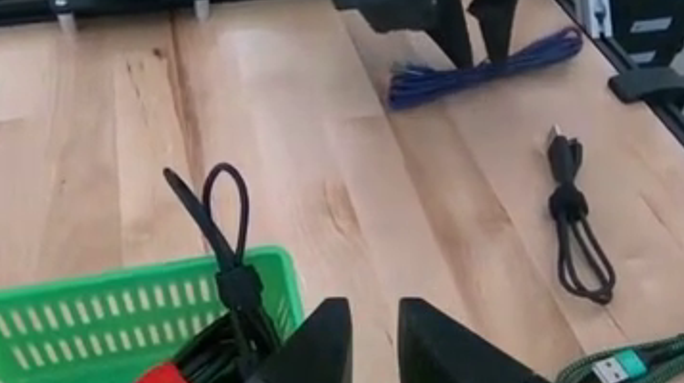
<question>Looking at the photo, should the gripper move up or down to increase its distance from the green plastic basket located at (68, 337)?</question>
<answer>up</answer>
<question>Tell me: right or left, which direction moves the gripper away from the green plastic basket located at (68, 337)?</question>
<answer>right</answer>
